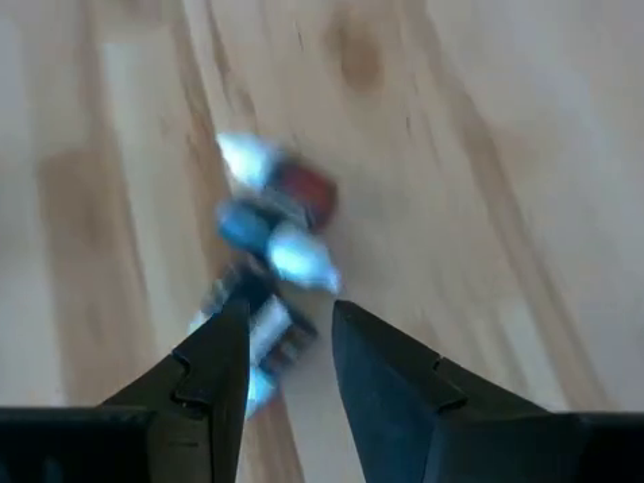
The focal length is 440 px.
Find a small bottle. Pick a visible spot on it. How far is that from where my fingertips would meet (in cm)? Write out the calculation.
Where the fingertips would meet: at (299, 323), depth ≈ 11.0 cm
Small bottle: at (292, 188), depth ≈ 16.0 cm
Forward = object depth - fingertip depth = 16.0 - 11.0 = 5.0 cm
Right of the fingertips ≈ 0.2 cm
Down from the fingertips ≈ -4.0 cm
Total distance = sqrt(forward^2 + right^2 + down^2) = sqrt(5.0^2 + 0.2^2 + (-4.0)^2) = 6.4 cm
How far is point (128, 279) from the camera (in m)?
0.185
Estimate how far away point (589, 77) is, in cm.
15.8
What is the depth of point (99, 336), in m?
0.183
